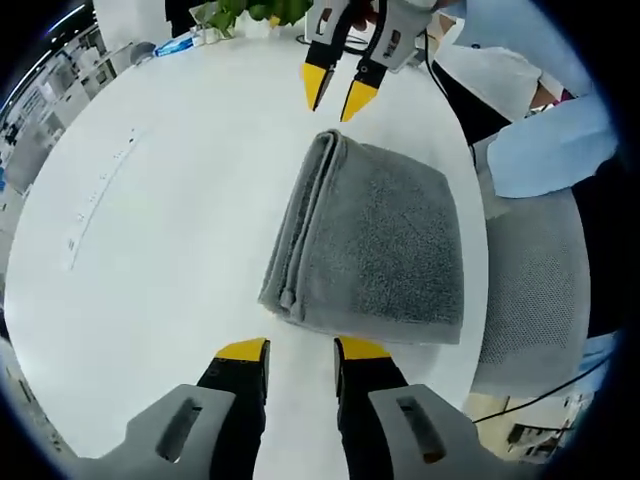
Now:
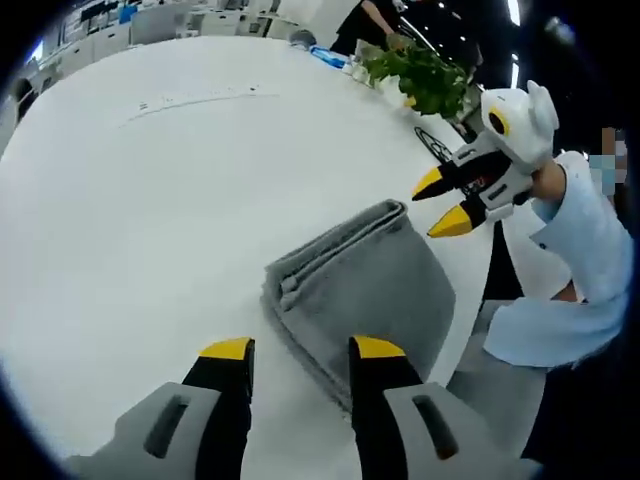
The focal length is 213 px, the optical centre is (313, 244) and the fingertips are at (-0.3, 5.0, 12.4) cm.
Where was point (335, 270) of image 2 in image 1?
[315, 251]
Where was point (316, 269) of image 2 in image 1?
[299, 265]
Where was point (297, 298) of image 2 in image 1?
[302, 304]
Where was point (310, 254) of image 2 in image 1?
[284, 256]
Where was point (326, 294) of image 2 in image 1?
[323, 277]
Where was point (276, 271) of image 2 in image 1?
[270, 298]
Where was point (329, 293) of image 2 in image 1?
[325, 274]
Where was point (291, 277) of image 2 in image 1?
[284, 292]
